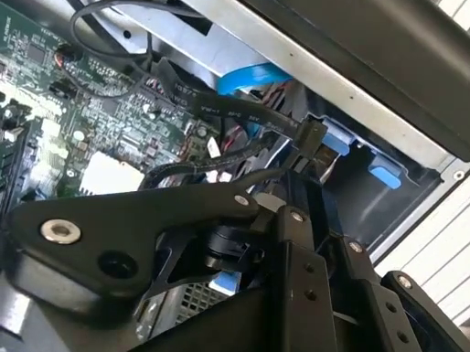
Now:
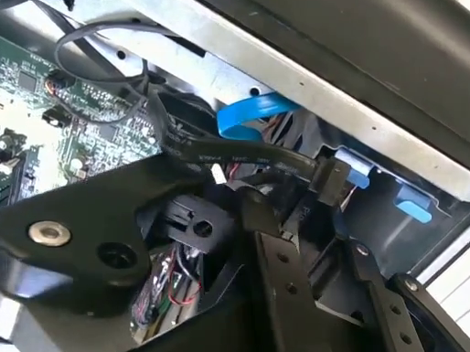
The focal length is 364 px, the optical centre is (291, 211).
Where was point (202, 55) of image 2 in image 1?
[206, 33]
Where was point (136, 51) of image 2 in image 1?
[146, 26]
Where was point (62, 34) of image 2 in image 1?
[73, 9]
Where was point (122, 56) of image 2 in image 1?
[128, 35]
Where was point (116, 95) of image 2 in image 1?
[120, 72]
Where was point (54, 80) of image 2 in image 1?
[63, 53]
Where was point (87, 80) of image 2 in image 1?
[96, 54]
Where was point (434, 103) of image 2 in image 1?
[402, 79]
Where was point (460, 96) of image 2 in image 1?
[424, 74]
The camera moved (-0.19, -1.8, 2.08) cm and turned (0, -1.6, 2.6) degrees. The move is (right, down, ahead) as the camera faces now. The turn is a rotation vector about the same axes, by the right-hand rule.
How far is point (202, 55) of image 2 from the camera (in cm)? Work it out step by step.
Match in image 1: (206, 33)
Lens distortion: small
Without the rotation = (206, 33) rotated by (0, 1.6, -2.6) degrees = (209, 38)
Parallax in y = 38 − 55 = -17 px
Pixels from centre = 38 − 211 = -173 px
Depth = (focal length × move down − pixels from centre × move ahead) ÷ parallax = (364 × (-1.8) − (-173) × 2.08) ÷ (-17) = (-655.2 − (-359.84)) ÷ (-17) = -295.36 ÷ (-17) = 17.4 cm
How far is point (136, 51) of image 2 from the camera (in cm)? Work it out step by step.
Match in image 1: (146, 26)
Lens distortion: small
Without the rotation = (146, 26) rotated by (0, 1.6, -2.6) degrees = (150, 34)
Parallax in y = 34 − 51 = -17 px
Pixels from centre = 34 − 211 = -177 px
Depth = (focal length × move down − pixels from centre × move ahead) ÷ parallax = (364 × (-1.8) − (-177) × 2.08) ÷ (-17) = (-655.2 − (-368.16)) ÷ (-17) = -287.04 ÷ (-17) = 16.9 cm
